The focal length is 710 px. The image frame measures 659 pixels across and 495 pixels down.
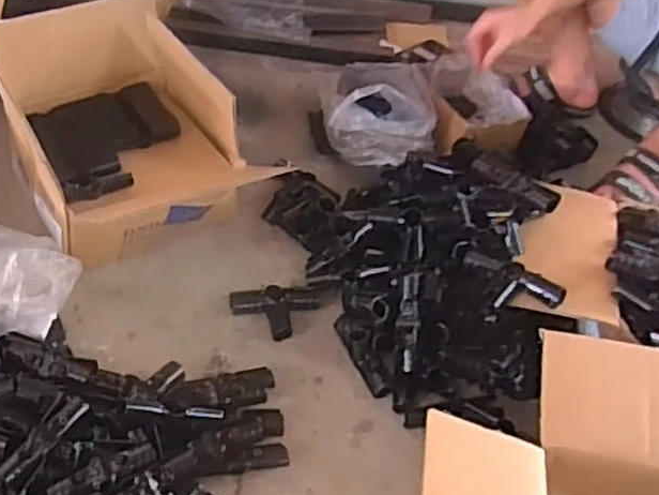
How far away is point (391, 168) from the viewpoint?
1.325m

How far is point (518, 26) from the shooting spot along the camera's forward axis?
4.394 feet

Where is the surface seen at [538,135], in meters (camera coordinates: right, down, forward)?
(0.368, -0.207, 1.423)

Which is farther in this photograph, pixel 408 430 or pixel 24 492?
pixel 408 430

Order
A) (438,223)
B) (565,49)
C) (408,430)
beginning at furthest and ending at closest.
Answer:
(565,49)
(438,223)
(408,430)

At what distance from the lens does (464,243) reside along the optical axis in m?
1.090

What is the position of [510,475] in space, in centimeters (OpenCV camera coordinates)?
(18.0, 23.8, 80.8)

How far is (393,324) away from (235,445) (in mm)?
272

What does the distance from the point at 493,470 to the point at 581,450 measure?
13.1 centimetres

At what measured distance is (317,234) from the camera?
1.134 metres

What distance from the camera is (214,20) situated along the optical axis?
5.368 feet

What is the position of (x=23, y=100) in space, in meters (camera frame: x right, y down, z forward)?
(-0.517, -0.250, 1.121)

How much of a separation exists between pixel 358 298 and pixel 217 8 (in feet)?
2.835

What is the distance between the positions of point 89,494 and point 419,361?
1.556ft

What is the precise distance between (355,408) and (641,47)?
1000mm

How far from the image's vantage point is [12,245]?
3.242 feet

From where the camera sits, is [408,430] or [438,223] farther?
[438,223]

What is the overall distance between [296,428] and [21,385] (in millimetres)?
370

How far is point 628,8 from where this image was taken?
4.969 ft

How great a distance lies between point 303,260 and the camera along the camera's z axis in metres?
1.169

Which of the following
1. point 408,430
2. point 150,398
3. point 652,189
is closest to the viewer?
point 150,398

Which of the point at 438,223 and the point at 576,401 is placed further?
the point at 438,223

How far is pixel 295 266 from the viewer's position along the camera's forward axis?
115.4 centimetres
